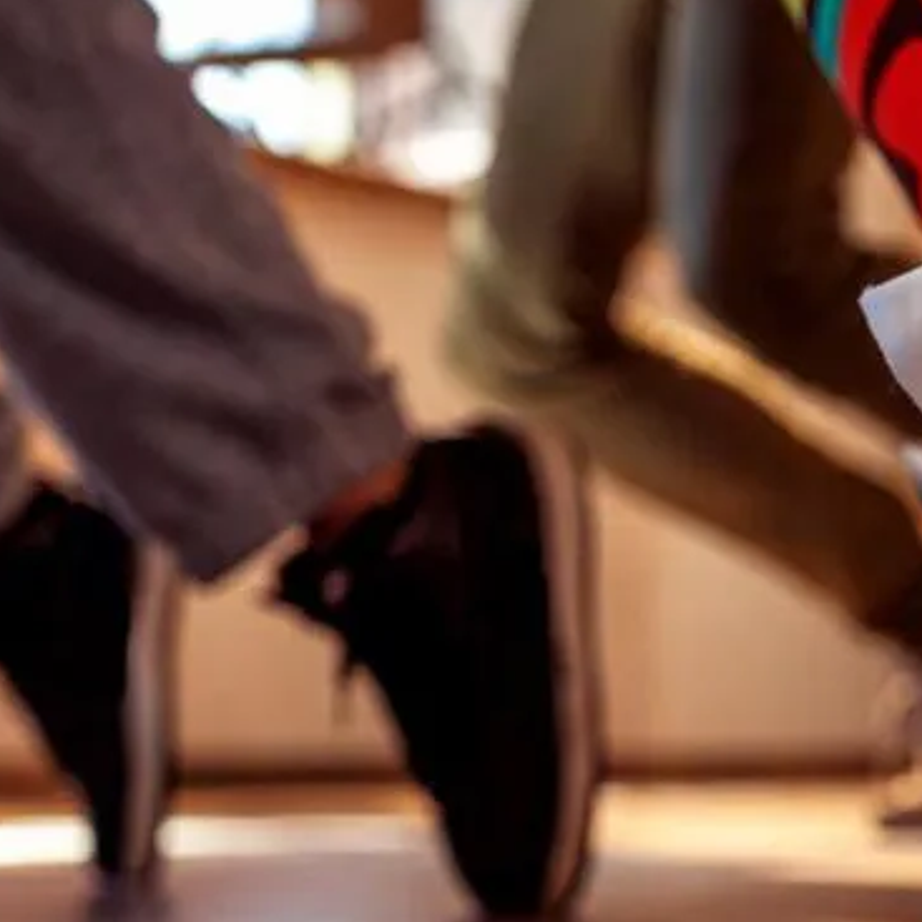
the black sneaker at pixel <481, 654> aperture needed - 0.3 ft
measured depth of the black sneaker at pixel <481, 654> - 5.4 ft
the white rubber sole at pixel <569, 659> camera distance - 5.5 ft
